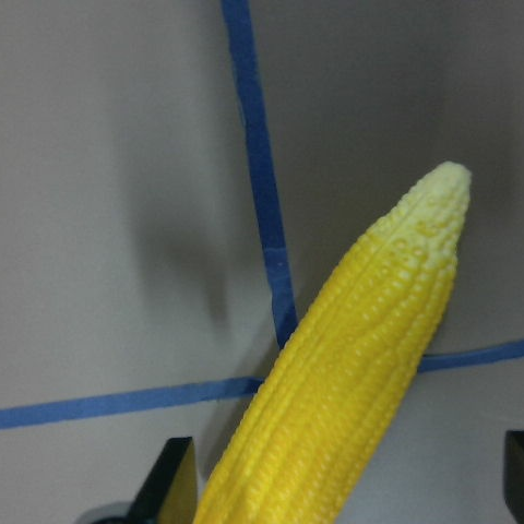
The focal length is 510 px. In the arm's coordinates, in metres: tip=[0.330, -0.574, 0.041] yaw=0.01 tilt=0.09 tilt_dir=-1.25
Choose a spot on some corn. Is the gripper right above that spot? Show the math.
Corn: at (314, 425)
Going straight down, the gripper lands at: (339, 412)
Error right in the image: about -0.009 m
Error up in the image: about -0.005 m
Image right, in the arm's axes = (cos(yaw), sin(yaw)) = (cos(0.01), sin(0.01)) = (1.000, 0.010)
Image up, in the arm's axes = (-sin(yaw), cos(yaw)) = (-0.010, 1.000)
Move = error right * image right + error up * image up = -0.009 * (1.000, 0.010) + (-0.005) * (-0.010, 1.000) = (-0.009, -0.005) m
New position = tip + move = (0.330, -0.574) + (-0.009, -0.005) = (0.321, -0.579) m
Length of the move = sqrt((-0.009)^2 + (-0.005)^2) = 0.010 m
Lined up (within 0.02 m)? 0.010 < 0.02, so yes
